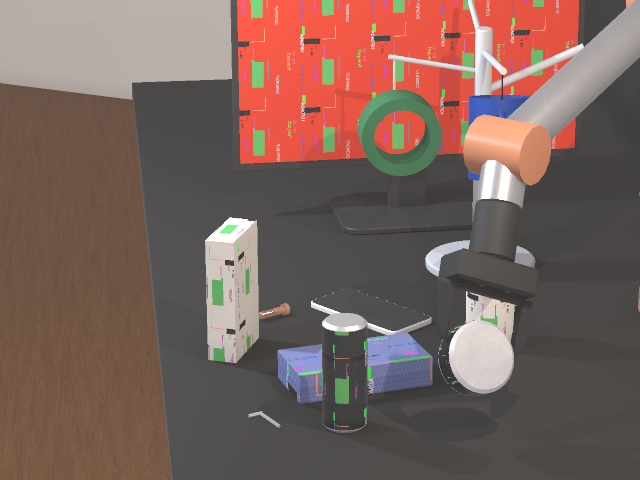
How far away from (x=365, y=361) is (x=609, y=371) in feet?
1.188

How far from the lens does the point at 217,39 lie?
22.388 feet

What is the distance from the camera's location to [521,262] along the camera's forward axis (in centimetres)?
323.0

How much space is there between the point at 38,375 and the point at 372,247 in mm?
1806

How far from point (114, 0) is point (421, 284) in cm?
389.7

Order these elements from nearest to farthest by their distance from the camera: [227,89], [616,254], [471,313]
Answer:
[471,313] < [616,254] < [227,89]

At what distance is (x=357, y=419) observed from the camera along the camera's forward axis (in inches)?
106.98

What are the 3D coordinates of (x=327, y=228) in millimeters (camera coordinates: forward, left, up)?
(3415, -11, 17)

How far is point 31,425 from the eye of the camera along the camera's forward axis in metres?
4.735

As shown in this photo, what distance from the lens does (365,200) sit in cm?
350.5

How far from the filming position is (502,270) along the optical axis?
268.9cm

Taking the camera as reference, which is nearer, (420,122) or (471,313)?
(471,313)

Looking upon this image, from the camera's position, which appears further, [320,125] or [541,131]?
[320,125]

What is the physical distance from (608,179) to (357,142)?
17.65 inches

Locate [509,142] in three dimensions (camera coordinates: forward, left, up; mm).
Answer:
(2710, -221, 114)

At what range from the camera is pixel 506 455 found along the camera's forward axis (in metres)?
2.661

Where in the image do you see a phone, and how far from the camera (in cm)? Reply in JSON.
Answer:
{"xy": [373, 311], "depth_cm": 307.2}

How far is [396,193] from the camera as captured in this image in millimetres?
3467
